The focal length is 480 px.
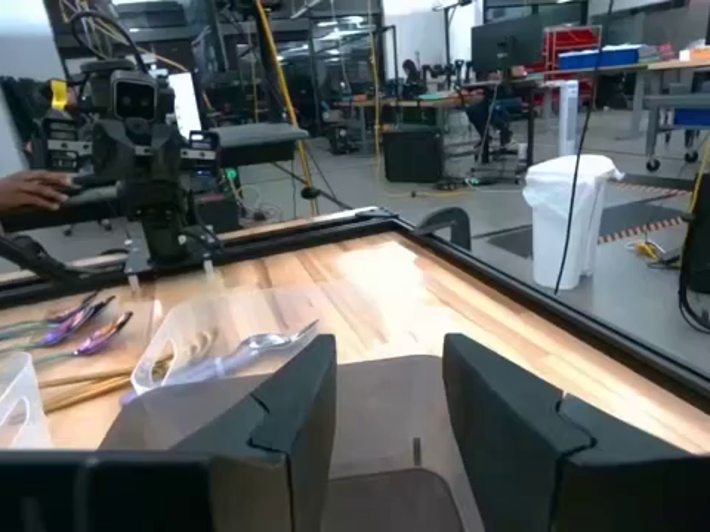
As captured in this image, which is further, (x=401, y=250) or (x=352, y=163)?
(x=352, y=163)

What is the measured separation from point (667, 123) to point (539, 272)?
3.288 metres

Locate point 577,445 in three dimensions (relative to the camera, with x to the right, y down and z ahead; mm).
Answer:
(28, 23, 60)

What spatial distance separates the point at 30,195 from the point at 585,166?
233.8 cm

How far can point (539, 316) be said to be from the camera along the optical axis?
0.502 metres

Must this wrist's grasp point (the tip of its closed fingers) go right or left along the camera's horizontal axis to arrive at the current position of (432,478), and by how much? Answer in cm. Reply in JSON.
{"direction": "right", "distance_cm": 4.0}

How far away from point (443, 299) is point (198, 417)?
1.097 feet

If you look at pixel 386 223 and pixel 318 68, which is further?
pixel 318 68

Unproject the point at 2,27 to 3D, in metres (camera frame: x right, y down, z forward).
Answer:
(-3.782, -2.562, 5.070)

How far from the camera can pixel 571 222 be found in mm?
2311

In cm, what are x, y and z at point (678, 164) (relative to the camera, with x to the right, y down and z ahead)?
(313.5, -98.2, 461.4)

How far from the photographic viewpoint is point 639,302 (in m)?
2.301

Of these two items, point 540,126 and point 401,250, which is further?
point 540,126

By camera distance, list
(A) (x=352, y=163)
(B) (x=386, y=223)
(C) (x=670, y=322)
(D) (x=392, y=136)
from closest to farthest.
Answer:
1. (B) (x=386, y=223)
2. (C) (x=670, y=322)
3. (D) (x=392, y=136)
4. (A) (x=352, y=163)

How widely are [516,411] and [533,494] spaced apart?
0.012m

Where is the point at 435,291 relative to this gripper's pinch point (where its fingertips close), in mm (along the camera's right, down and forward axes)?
(88, 13, 477)

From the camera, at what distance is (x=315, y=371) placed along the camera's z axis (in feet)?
0.277

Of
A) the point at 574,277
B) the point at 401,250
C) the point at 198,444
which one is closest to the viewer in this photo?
the point at 198,444

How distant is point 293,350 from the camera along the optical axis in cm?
47.9

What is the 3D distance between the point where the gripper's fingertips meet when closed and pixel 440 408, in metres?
0.221

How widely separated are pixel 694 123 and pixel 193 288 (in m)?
4.987

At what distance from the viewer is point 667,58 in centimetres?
464.4

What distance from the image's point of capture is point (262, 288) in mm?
647

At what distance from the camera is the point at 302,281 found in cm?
65.8

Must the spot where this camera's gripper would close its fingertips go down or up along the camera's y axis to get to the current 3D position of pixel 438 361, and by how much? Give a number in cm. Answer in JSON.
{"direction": "down", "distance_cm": 4.1}

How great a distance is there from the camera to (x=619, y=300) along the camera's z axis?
7.615 ft

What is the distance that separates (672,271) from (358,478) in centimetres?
285.5
